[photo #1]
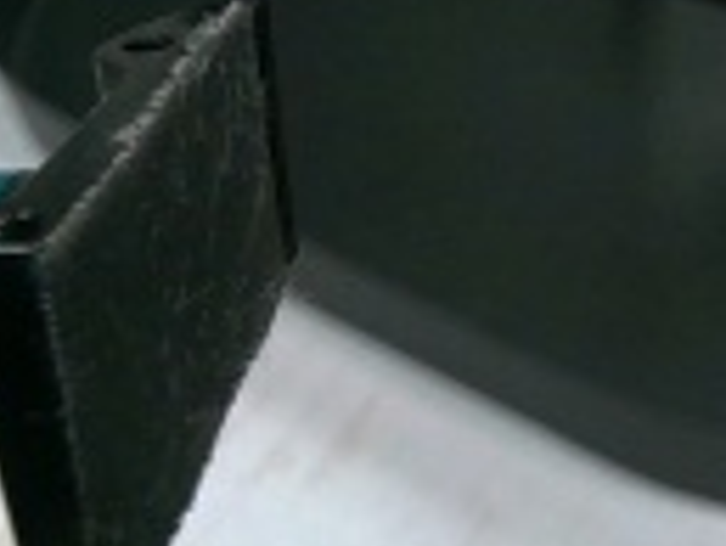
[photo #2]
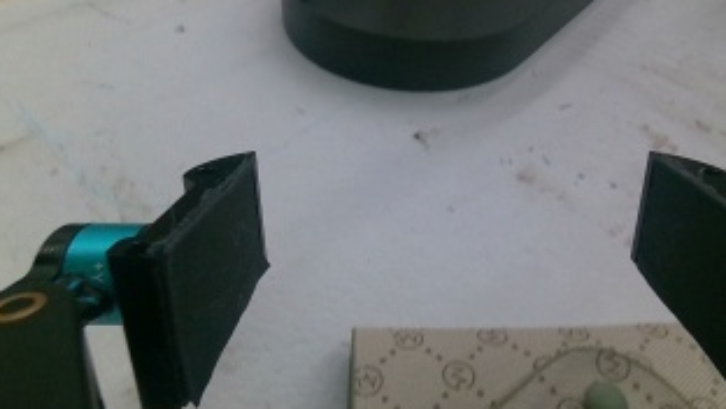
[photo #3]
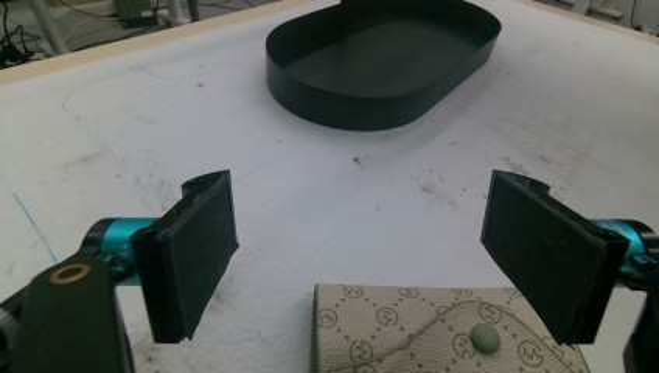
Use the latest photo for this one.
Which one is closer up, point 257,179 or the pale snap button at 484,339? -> pale snap button at 484,339
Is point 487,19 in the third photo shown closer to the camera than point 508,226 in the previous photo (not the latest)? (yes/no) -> no
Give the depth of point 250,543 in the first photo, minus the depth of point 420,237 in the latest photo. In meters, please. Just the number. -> 0.05
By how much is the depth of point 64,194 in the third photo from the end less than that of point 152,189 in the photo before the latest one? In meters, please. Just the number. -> 0.13
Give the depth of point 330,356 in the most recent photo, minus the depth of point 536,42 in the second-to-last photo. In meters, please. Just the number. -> -0.15
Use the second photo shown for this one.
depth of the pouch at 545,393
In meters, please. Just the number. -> 0.12
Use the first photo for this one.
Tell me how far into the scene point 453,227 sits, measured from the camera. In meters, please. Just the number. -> 0.28
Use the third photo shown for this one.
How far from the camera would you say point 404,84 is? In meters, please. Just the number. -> 0.32
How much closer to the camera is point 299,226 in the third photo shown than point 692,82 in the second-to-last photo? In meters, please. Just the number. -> 0.07
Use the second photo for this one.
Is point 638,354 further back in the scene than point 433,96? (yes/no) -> no
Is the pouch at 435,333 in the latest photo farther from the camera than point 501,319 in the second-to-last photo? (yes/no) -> no
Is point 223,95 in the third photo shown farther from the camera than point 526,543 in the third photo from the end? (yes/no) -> yes
